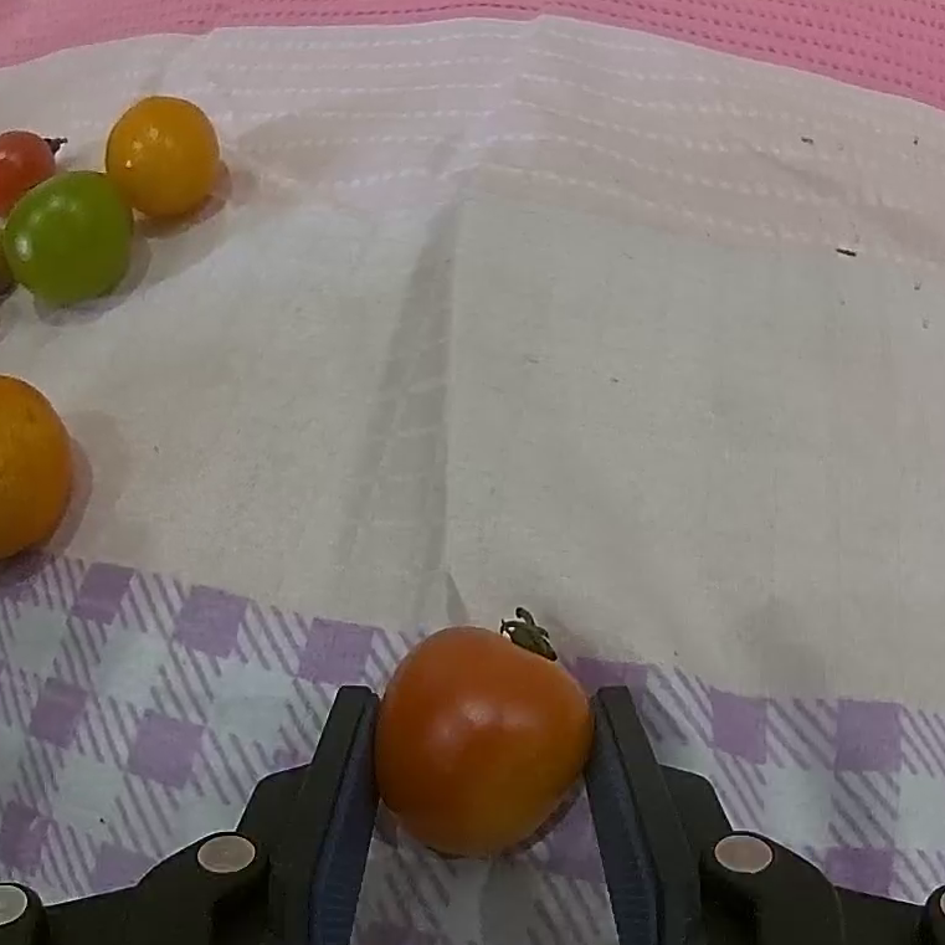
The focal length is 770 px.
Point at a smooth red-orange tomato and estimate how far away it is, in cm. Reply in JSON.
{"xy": [483, 739], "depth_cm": 10.1}
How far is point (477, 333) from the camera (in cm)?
17.2
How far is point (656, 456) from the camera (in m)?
0.154
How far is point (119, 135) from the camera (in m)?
0.183
